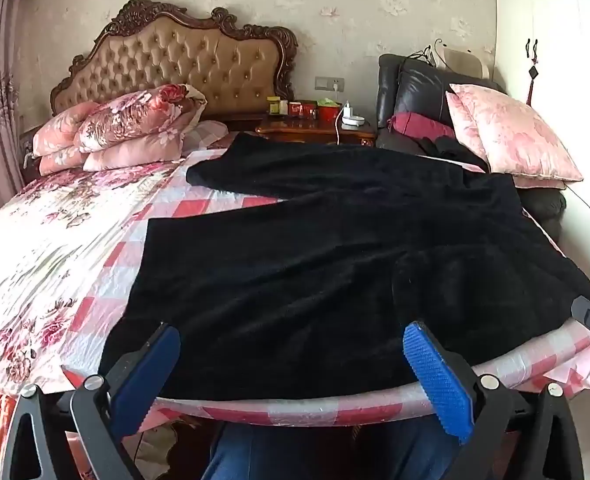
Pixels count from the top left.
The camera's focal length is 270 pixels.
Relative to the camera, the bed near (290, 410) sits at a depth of 185 millimeters.
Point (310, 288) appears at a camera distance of 291 millimeters.
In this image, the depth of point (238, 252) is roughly 332 millimeters.
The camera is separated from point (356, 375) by 208 millimeters.
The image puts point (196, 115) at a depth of 1372 millimeters.
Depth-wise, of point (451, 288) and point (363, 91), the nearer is point (451, 288).
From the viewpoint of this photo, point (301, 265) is 316 millimeters away.
